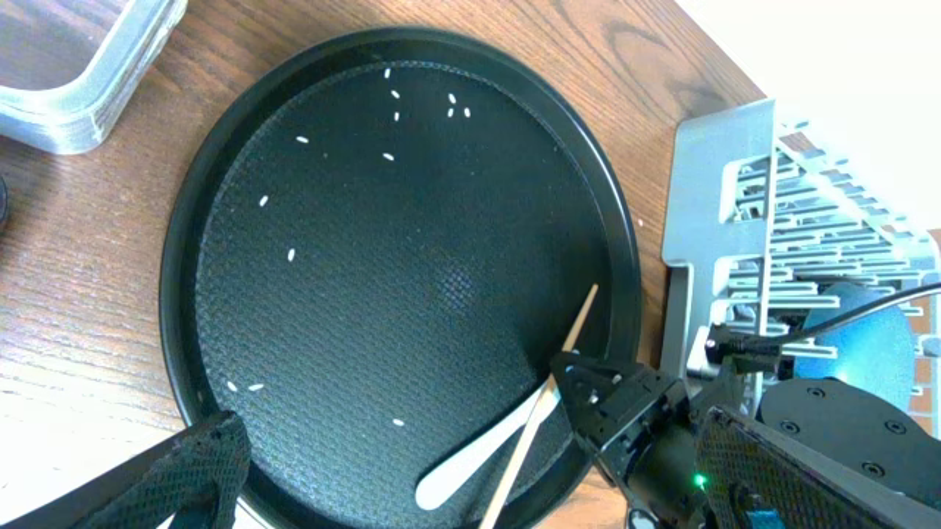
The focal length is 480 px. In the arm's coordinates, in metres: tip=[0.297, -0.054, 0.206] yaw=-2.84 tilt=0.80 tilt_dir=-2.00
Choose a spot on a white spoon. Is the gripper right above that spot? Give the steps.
White spoon: pixel (452, 472)
Spot straight below the gripper: (259, 355)
Gap right in the image ≈ 0.126 m
Gap up in the image ≈ -0.083 m
Image right, in the arm's axes = (cos(yaw), sin(yaw)) = (cos(-2.84), sin(-2.84)) = (-0.955, -0.297)
Image up, in the arm's axes = (-sin(yaw), cos(yaw)) = (0.297, -0.955)
Move = gap right · image right + gap up · image up = 0.126 · (-0.955, -0.297) + (-0.083) · (0.297, -0.955) = (-0.145, 0.042) m
Goal = tip + move = (0.297, -0.054) + (-0.145, 0.042) = (0.152, -0.012) m
Length of the move = √((-0.145)² + 0.042²) = 0.151 m
Lined up (within 0.02 m)? 0.151 ≥ 0.02, so no
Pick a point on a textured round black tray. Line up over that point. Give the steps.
Textured round black tray: pixel (400, 232)
Spot straight below the gripper: (259, 355)
Gap right in the image ≈ 0.083 m
Gap up in the image ≈ 0.079 m
Image right, in the arm's axes = (cos(yaw), sin(yaw)) = (cos(-2.84), sin(-2.84)) = (-0.955, -0.297)
Image up, in the arm's axes = (-sin(yaw), cos(yaw)) = (0.297, -0.955)
Move = gap right · image right + gap up · image up = 0.083 · (-0.955, -0.297) + 0.079 · (0.297, -0.955) = (-0.056, -0.100) m
Goal = tip + move = (0.297, -0.054) + (-0.056, -0.100) = (0.241, -0.154) m
Length of the move = √((-0.056)² + (-0.100)²) = 0.115 m
Lined up before moving (within 0.02 m)? 0.115 ≥ 0.02, so no
